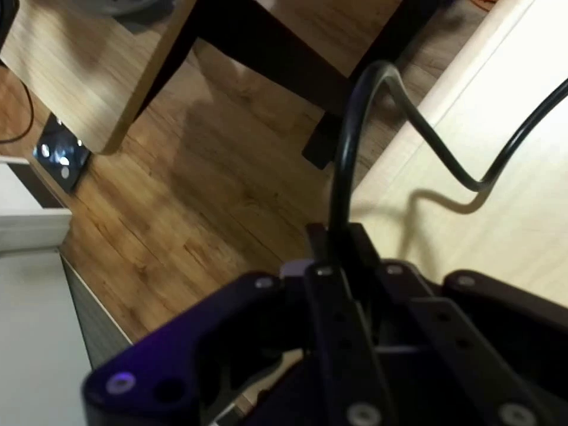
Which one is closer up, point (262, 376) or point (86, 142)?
point (262, 376)
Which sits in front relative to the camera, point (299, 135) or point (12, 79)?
point (299, 135)
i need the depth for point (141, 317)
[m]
1.55 m
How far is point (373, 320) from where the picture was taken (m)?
0.13 m
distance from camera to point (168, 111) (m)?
1.49 m
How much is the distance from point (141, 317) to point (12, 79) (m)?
1.25 m
